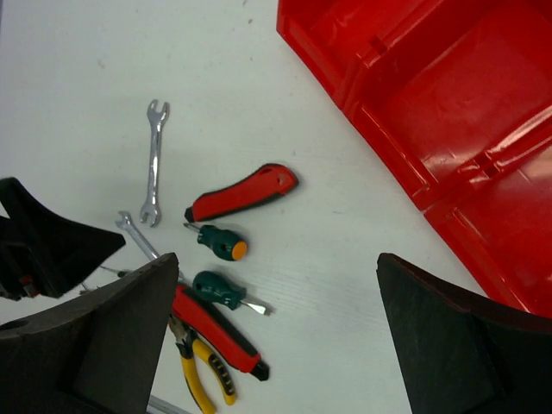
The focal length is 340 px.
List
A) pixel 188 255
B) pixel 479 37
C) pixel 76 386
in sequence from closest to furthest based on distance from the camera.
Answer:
pixel 76 386 < pixel 479 37 < pixel 188 255

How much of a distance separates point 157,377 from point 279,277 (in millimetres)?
229

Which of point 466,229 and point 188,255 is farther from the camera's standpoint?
point 188,255

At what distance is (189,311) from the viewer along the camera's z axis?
1.309 feet

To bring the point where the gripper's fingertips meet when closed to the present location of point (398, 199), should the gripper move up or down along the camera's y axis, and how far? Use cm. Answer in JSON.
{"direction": "up", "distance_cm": 3.2}

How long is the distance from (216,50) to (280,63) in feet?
0.314

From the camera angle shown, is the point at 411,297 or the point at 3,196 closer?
the point at 411,297

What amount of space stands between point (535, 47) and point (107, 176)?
1.710 feet

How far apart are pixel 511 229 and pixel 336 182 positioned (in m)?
0.157

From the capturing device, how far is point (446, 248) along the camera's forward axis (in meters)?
0.303

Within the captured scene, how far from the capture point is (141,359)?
4.33 inches

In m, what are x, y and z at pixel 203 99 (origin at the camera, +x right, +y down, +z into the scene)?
(-0.096, -0.138, 0.426)

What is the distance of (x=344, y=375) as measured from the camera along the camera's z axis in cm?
33.8

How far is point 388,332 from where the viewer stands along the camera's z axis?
0.322 metres

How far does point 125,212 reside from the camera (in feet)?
1.562

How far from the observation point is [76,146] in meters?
0.531

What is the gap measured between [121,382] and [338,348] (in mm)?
283

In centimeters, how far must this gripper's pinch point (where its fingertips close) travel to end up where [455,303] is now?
7.7

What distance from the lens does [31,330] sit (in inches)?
2.74

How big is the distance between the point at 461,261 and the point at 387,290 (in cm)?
20.0

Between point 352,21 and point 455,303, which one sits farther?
point 352,21

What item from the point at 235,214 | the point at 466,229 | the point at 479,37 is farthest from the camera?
the point at 235,214

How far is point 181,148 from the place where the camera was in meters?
0.439

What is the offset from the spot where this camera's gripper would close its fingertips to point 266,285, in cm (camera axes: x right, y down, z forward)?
(-1.3, 6.1, 23.1)

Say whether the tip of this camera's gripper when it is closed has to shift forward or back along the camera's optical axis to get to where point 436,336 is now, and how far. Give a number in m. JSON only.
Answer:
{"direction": "back", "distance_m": 0.055}

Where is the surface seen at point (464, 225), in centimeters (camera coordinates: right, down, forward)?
(14.3, 1.3, 26.2)

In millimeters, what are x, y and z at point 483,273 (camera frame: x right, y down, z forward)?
(158, 50, 262)
